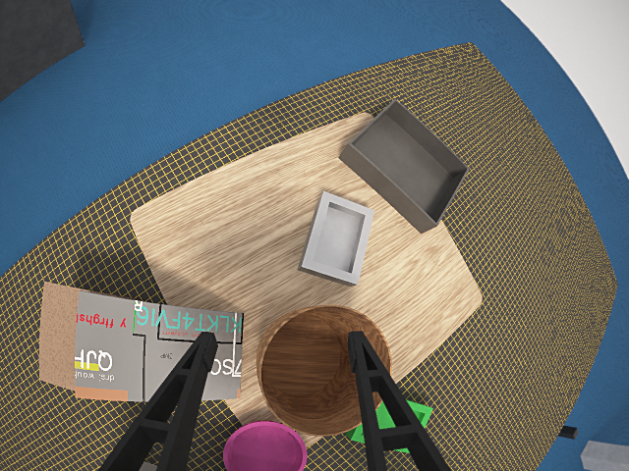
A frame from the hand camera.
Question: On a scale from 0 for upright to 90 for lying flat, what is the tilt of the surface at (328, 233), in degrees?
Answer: 90

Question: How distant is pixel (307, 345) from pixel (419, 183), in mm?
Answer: 234

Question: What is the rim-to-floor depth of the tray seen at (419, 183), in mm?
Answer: 30

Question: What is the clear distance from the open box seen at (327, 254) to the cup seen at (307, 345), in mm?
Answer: 36

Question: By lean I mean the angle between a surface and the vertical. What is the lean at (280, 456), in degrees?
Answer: 90

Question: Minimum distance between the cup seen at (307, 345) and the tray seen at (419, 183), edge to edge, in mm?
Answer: 147

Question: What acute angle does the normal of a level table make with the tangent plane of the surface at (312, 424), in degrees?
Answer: 1

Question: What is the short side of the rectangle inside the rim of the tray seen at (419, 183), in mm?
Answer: 103

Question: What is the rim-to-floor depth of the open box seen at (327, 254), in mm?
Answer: 12

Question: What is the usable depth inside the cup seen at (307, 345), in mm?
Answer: 92

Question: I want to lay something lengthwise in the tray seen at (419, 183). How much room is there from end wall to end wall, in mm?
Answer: 126

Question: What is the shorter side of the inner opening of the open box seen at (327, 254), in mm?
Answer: 39

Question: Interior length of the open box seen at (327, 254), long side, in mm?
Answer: 62

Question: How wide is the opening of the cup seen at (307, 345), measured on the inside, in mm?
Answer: 89

